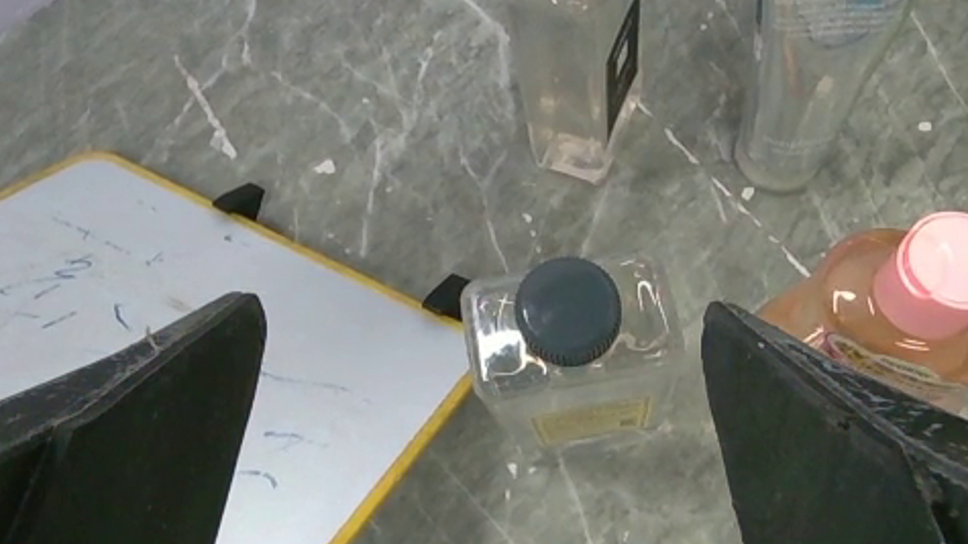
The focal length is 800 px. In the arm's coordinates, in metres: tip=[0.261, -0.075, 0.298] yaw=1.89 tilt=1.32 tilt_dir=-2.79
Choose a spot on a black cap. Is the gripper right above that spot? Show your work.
Black cap: at (567, 298)
Where the gripper would land: (578, 499)
Offset right in the image ≈ 0.008 m
Offset up in the image ≈ 0.043 m
Image right, in the arm's axes = (cos(yaw), sin(yaw)) = (cos(1.89), sin(1.89)) = (-0.314, 0.949)
Image up, in the arm's axes = (-sin(yaw), cos(yaw)) = (-0.949, -0.314)
Move = offset right × image right + offset up × image up = 0.008 × (-0.314, 0.949) + 0.043 × (-0.949, -0.314) = (-0.043, -0.006) m
New position = tip + move = (0.261, -0.075) + (-0.043, -0.006) = (0.218, -0.081) m
Length of the move = √((-0.043)² + (-0.006)²) = 0.043 m
Lined up (within 0.02 m)? 0.043 ≥ 0.02, so no
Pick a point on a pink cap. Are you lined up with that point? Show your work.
Pink cap: at (952, 267)
Where the gripper would land: (578, 499)
Offset right in the image ≈ 0.120 m
Offset up in the image ≈ 0.038 m
Image right, in the arm's axes = (cos(yaw), sin(yaw)) = (cos(1.89), sin(1.89)) = (-0.314, 0.949)
Image up, in the arm's axes = (-sin(yaw), cos(yaw)) = (-0.949, -0.314)
Move = offset right × image right + offset up × image up = 0.120 × (-0.314, 0.949) + 0.038 × (-0.949, -0.314) = (-0.074, 0.102) m
New position = tip + move = (0.261, -0.075) + (-0.074, 0.102) = (0.187, 0.027) m
Length of the move = √((-0.074)² + 0.102²) = 0.126 m
Lined up (within 0.02 m)? 0.126 ≥ 0.02, so no
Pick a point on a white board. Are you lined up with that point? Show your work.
White board: at (96, 253)
Where the gripper would land: (578, 499)
Offset right in the image ≈ -0.252 m
Offset up in the image ≈ 0.121 m
Image right, in the arm's axes = (cos(yaw), sin(yaw)) = (cos(1.89), sin(1.89)) = (-0.314, 0.949)
Image up, in the arm's axes = (-sin(yaw), cos(yaw)) = (-0.949, -0.314)
Move = offset right × image right + offset up × image up = -0.252 × (-0.314, 0.949) + 0.121 × (-0.949, -0.314) = (-0.036, -0.277) m
New position = tip + move = (0.261, -0.075) + (-0.036, -0.277) = (0.225, -0.352) m
Length of the move = √((-0.036)² + (-0.277)²) = 0.279 m
Lined up (within 0.02 m)? 0.279 ≥ 0.02, so no
